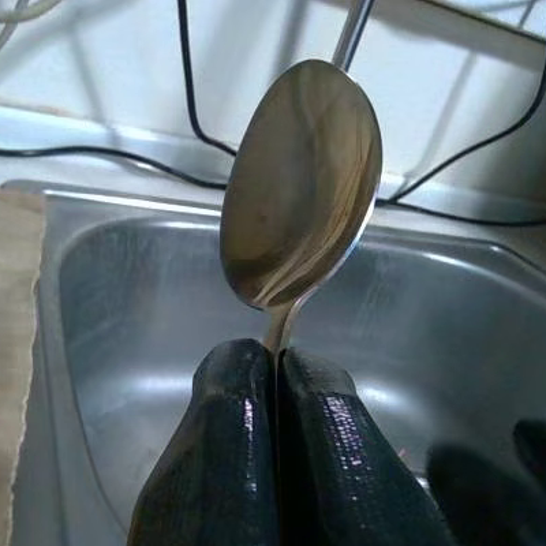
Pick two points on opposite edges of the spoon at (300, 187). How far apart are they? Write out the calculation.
Real size ≈ 5.3 cm
Opposite edges: (244, 300), (353, 82)
Apparent size = √((353 - 244)² + (300 - 82)²) = 244 px
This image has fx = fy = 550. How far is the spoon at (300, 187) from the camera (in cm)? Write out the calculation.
Distance = focal length × real size / apparent size = 550 × 5.3 / 244 = 11.9 cm
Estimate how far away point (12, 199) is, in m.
0.371
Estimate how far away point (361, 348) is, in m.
0.600
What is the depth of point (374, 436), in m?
0.069
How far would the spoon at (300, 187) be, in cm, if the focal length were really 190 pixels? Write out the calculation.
Distance = focal length × real size / apparent size = 190 × 5.3 / 244 = 4.1 cm
